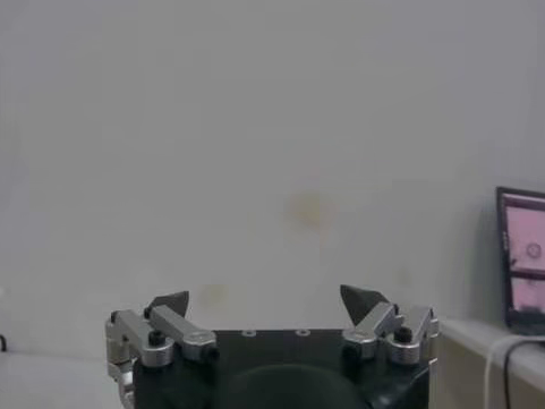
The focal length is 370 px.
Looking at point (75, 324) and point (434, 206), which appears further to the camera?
point (434, 206)

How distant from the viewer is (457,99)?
0.740m

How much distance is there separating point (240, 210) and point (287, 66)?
28.5 centimetres

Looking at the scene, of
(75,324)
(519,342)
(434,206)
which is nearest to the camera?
(519,342)

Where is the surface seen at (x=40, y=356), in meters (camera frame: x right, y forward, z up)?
(-0.411, 0.628, -0.269)

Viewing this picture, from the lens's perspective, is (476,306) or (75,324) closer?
(75,324)

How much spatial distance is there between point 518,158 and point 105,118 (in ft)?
2.601

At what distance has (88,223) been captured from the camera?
2.201 feet

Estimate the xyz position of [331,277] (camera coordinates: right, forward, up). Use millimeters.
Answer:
(108, 700, -135)

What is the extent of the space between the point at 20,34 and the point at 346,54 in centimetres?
61.9

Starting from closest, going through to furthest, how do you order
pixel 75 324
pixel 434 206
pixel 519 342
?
pixel 519 342 → pixel 75 324 → pixel 434 206

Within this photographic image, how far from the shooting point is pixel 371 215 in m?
0.713

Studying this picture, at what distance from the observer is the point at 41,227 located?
66.8 cm

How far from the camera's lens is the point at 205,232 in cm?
68.0

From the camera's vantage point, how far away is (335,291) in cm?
70.1

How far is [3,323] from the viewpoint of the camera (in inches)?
25.06

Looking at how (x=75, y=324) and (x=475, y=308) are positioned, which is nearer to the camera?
(x=75, y=324)

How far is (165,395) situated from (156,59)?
67.8 centimetres

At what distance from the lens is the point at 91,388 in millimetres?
549

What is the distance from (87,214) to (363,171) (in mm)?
520

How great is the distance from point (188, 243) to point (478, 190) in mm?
561

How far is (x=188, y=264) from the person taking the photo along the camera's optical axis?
0.675 metres

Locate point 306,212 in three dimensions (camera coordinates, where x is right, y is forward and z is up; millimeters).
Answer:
(62, 700, -15)
